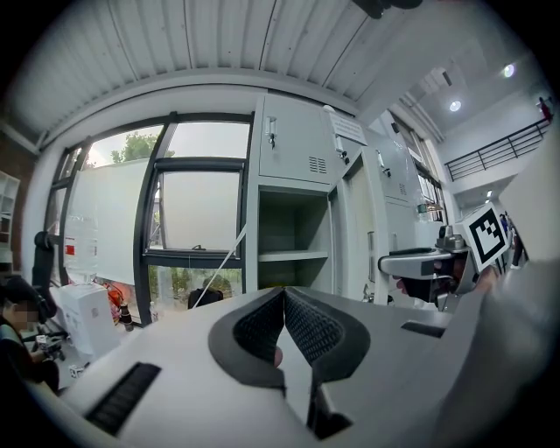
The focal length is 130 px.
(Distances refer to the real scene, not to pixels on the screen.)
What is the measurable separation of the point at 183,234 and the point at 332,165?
1.290 meters

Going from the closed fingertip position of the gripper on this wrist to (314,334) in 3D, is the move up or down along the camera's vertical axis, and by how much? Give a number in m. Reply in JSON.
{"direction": "down", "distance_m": 0.018}

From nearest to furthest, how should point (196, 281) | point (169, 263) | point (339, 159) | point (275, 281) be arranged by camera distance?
point (339, 159) < point (275, 281) < point (169, 263) < point (196, 281)

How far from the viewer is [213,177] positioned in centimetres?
111.0

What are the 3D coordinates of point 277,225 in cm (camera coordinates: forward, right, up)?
(80.9, -2.0, -1.4)

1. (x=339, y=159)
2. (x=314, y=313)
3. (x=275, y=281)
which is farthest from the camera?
(x=275, y=281)

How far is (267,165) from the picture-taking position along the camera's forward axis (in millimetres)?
394

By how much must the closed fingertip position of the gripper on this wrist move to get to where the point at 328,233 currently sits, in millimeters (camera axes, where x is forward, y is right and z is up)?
(352, 164, 17)

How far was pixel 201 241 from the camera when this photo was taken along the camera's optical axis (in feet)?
3.573

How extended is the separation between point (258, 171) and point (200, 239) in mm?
1011

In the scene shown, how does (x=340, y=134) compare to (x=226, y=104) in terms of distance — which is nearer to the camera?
(x=340, y=134)

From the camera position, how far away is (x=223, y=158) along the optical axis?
1.046 meters

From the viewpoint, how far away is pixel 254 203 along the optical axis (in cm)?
36.6

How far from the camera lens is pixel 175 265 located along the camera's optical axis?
2.826 ft

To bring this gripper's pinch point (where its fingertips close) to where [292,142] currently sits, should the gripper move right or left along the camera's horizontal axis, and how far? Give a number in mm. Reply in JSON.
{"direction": "right", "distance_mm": 34}

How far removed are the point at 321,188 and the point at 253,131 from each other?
31.0 centimetres

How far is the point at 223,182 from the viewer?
1130mm

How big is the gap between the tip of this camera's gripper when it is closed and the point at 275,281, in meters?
0.718

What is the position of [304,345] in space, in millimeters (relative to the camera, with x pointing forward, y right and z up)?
(74, 16, -88)

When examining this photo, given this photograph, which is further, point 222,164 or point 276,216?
point 222,164

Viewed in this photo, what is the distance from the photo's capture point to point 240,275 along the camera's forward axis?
43.40 inches

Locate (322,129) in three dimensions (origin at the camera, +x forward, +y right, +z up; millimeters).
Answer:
(484, 178, 405)

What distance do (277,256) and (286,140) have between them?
399mm

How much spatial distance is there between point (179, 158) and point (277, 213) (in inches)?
40.61

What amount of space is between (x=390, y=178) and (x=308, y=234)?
1.781 ft

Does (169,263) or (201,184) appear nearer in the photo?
(169,263)

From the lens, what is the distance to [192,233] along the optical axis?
1070mm
